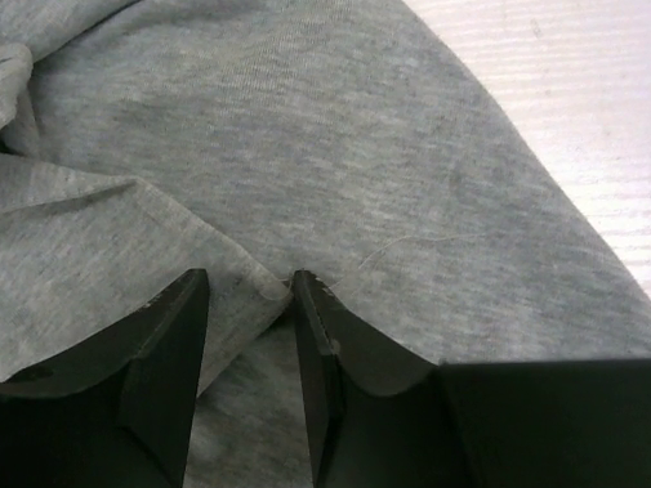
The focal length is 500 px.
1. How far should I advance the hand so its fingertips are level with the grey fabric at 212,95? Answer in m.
0.047
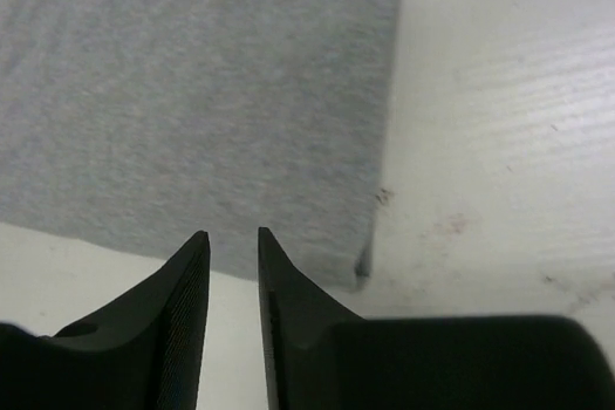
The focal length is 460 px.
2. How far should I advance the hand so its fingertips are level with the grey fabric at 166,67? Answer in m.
0.150
